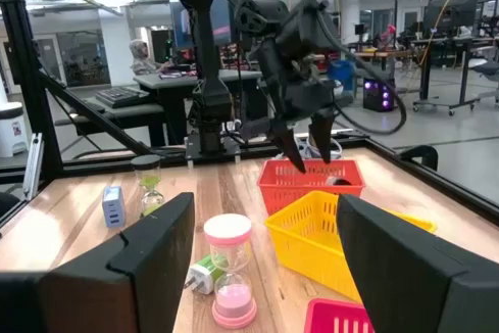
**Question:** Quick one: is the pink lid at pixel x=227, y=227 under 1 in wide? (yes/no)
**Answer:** No.

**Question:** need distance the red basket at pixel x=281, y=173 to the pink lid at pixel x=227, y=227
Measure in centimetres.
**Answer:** Roughly 30.1 cm.

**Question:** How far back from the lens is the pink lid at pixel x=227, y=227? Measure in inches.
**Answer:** Roughly 11.8 in.

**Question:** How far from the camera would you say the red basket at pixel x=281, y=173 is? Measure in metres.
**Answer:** Roughly 0.585 m.

